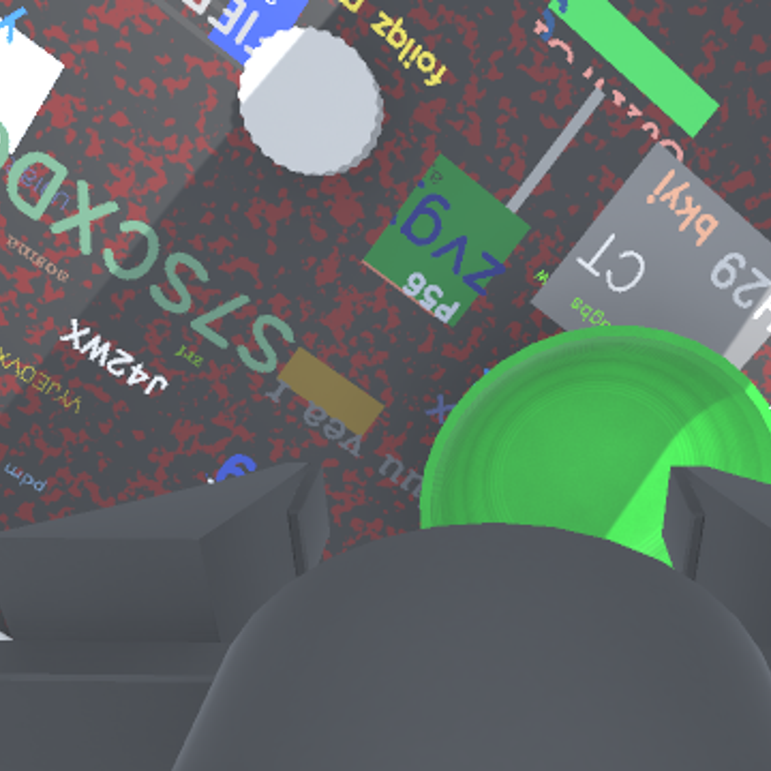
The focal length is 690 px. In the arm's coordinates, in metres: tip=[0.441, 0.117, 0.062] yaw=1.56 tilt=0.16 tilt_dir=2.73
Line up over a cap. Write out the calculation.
Cap: at (311, 101)
Going straight down, the gripper lands at: (480, 391)
Offset right in the image ≈ -0.044 m
Offset up in the image ≈ 0.076 m
Image right, in the arm's axes = (cos(yaw), sin(yaw)) = (cos(1.56), sin(1.56)) = (0.011, 1.000)
Image up, in the arm's axes = (-sin(yaw), cos(yaw)) = (-1.000, 0.011)
Move = offset right × image right + offset up × image up = -0.044 × (0.011, 1.000) + 0.076 × (-1.000, 0.011) = (-0.076, -0.043) m
Target = tip + move = (0.441, 0.117) + (-0.076, -0.043) = (0.365, 0.074) m
Distance to move = √((-0.076)² + (-0.043)²) = 0.087 m
Already lined up (within 0.02 m)? 0.087 ≥ 0.02, so no
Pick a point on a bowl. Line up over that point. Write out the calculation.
Bowl: at (598, 435)
Going straight down, the gripper lands at: (480, 391)
Offset right in the image ≈ 0.039 m
Offset up in the image ≈ -0.022 m
Image right, in the arm's axes = (cos(yaw), sin(yaw)) = (cos(1.56), sin(1.56)) = (0.011, 1.000)
Image up, in the arm's axes = (-sin(yaw), cos(yaw)) = (-1.000, 0.011)
Move = offset right × image right + offset up × image up = 0.039 × (0.011, 1.000) + (-0.022) × (-1.000, 0.011) = (0.022, 0.039) m
Target = tip + move = (0.441, 0.117) + (0.022, 0.039) = (0.463, 0.156) m
Distance to move = √(0.022² + 0.039²) = 0.045 m
Already lined up (within 0.02 m)? 0.045 ≥ 0.02, so no
